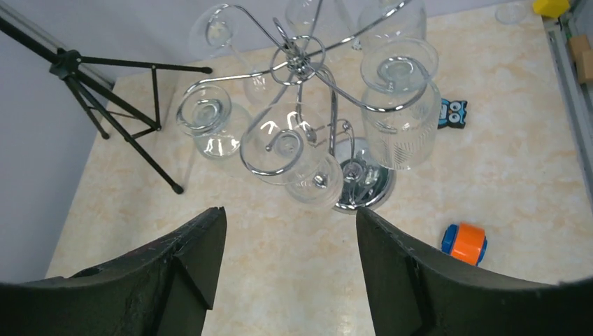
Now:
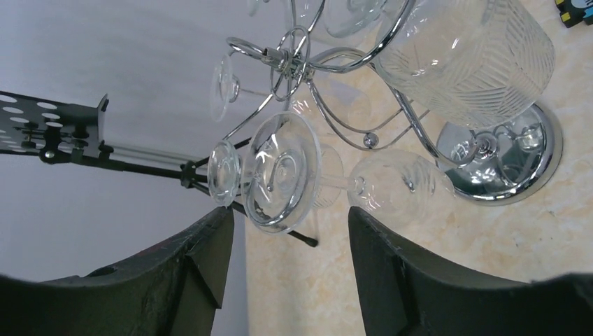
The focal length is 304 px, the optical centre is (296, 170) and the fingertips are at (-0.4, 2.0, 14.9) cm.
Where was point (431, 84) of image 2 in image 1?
[389, 136]
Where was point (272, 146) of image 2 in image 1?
[283, 122]
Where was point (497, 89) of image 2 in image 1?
[410, 153]
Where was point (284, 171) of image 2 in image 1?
[288, 144]
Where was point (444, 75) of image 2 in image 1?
[397, 136]
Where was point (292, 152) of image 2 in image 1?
[298, 135]
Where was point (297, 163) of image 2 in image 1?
[300, 144]
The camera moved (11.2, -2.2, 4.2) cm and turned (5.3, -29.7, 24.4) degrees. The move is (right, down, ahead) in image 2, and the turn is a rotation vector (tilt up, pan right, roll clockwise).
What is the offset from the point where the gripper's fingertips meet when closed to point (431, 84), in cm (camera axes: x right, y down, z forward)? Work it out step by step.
In image 1: (389, 136)
Lens distortion: small
Corrected for the turn = (389, 136) rotated by (-5.3, 29.7, -24.4) degrees = (580, 68)
Shift in x = 580 - 431 = 149 px
Pixels from centre = 580 - 296 = 284 px
Depth = (focal length * move right - pixels from centre * move ahead) / shift = (304 * 11.2 - 284 * 4.2) / 149 = (3404.8 - 1192.8) / 149 = 2212 / 149 = 14.8 cm
Right of the camera = (x - centre x) * depth / focal length = (431 - 296) * 14.8 / 304 = 6.6 cm
Down from the camera = (y - centre y) * depth / focal length = (84 - 170) * 14.8 / 304 = -4.2 cm
Offset = (right, down, depth) - fingertips = (6.6, -4.2, 14.8) - (-0.4, 2.0, 14.9) = (7.0, -6.2, -0.1) cm
Between the fingers? no
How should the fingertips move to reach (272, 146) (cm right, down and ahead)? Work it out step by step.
In image 1: (283, 122)
Lens distortion: small
Corrected for the turn = (283, 122) rotated by (-5.3, 29.7, -24.4) degrees = (431, 121)
Shift in x = 431 - 272 = 159 px
Pixels from centre = 431 - 296 = 135 px
Depth = (focal length * move right - pixels from centre * move ahead) / shift = (304 * 11.2 - 135 * 4.2) / 159 = (3404.8 - 567) / 159 = 2837.8 / 159 = 17.8 cm
Right of the camera = (x - centre x) * depth / focal length = (272 - 296) * 17.8 / 304 = -1.4 cm
Down from the camera = (y - centre y) * depth / focal length = (146 - 170) * 17.8 / 304 = -1.4 cm
Offset = (right, down, depth) - fingertips = (-1.4, -1.4, 17.8) - (-0.4, 2.0, 14.9) = (-1.0, -3.4, 2.9) cm
Between the fingers? no
